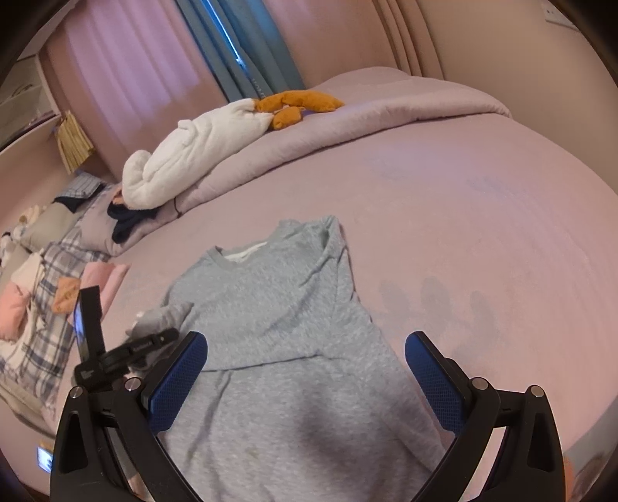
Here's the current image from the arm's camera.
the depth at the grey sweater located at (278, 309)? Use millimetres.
Close to 287 millimetres.
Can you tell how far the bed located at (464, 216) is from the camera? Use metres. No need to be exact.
0.27 metres from the camera.
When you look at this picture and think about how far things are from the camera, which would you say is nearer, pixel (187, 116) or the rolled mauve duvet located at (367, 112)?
I'd say the rolled mauve duvet located at (367, 112).
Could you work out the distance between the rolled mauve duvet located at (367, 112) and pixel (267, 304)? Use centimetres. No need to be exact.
My estimate is 52 centimetres.
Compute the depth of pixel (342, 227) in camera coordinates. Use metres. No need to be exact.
Its depth is about 0.35 metres.
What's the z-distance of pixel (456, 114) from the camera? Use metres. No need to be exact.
Pixel (456, 114) sits about 0.46 metres away.
